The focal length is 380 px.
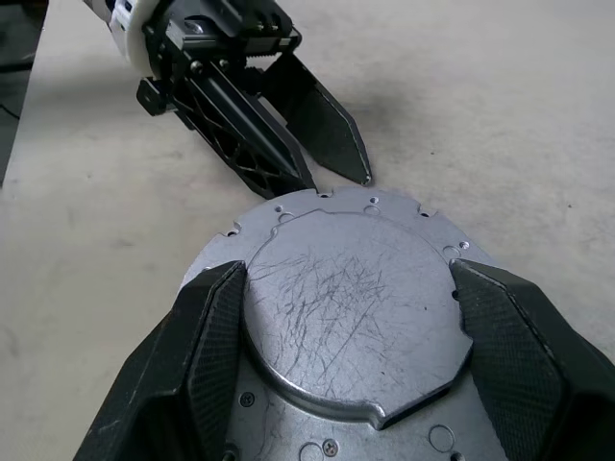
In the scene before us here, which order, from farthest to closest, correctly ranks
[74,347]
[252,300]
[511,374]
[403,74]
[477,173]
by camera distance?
[403,74], [477,173], [74,347], [252,300], [511,374]

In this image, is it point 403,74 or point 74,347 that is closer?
point 74,347

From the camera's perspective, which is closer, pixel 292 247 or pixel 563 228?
pixel 292 247

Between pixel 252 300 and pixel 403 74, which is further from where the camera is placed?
pixel 403 74

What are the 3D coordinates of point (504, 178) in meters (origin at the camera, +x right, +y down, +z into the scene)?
(0.092, -0.024, 0.171)

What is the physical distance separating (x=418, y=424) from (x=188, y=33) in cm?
13.9

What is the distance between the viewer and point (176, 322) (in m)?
0.069

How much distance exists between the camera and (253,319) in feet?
0.298

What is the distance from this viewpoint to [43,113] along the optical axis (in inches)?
8.05

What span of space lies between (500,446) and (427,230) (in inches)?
2.27

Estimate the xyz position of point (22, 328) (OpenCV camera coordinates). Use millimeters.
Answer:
(-95, 33, 128)

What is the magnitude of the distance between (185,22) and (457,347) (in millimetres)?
136

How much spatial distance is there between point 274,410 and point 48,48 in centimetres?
28.0

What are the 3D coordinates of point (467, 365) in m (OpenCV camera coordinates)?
(0.037, 0.030, 0.085)

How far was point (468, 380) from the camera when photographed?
83 mm

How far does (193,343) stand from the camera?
6.3 centimetres

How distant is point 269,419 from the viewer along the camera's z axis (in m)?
0.080

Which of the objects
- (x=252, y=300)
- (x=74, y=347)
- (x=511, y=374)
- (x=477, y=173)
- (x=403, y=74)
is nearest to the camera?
(x=511, y=374)

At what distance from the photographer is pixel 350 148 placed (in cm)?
16.6

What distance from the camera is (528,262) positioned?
0.143 m

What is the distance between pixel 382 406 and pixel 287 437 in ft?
0.067

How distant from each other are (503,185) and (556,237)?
0.032 m

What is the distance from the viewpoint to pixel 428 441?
76 mm
